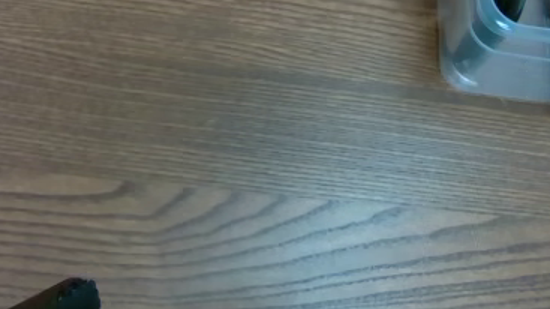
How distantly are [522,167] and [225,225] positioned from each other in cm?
21.4

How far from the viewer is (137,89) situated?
0.344 metres

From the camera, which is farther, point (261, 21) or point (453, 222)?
point (261, 21)

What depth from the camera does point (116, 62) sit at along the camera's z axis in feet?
1.147

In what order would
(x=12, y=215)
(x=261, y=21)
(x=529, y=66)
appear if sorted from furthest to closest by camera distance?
(x=261, y=21)
(x=12, y=215)
(x=529, y=66)

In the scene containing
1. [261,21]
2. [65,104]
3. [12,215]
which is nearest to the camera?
[12,215]

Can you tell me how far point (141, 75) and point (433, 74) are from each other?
8.34 inches

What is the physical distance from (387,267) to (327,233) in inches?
1.76

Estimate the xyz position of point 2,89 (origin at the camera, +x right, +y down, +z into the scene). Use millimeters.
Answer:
(-179, -44, 341)

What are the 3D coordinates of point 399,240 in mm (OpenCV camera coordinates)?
(83, 57, 318)

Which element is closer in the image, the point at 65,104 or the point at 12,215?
the point at 12,215

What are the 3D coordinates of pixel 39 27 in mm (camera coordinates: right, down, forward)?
(-163, -89, 355)

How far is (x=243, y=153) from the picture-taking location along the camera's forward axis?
33.2cm

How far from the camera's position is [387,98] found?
0.348 m

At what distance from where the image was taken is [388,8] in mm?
372

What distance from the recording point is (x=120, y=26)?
14.11 inches

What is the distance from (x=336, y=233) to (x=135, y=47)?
0.627ft

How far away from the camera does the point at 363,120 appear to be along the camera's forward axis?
342mm

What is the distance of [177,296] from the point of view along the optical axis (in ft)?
1.000

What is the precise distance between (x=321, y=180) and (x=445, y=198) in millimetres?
87

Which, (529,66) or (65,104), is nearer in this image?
(529,66)

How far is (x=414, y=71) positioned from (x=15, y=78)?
278 millimetres

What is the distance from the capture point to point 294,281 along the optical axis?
0.309m
